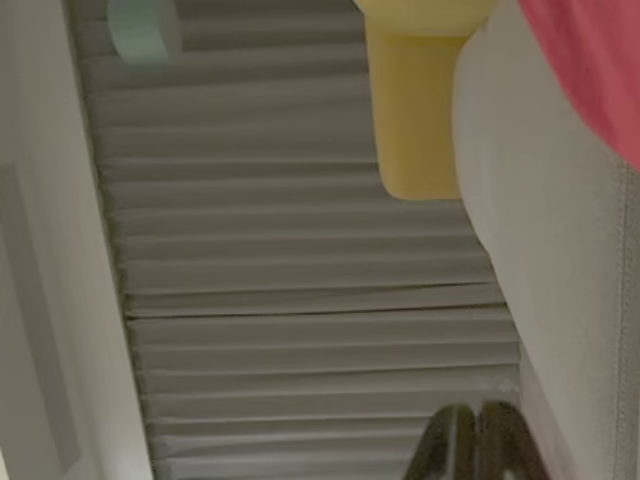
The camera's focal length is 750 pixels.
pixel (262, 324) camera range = 3.9m
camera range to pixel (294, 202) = 3.8m
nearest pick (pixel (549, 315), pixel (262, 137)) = Pixel (549, 315)
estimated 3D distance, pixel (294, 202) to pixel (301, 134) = 0.3m
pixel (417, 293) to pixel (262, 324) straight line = 0.8m
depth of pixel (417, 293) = 3.8m
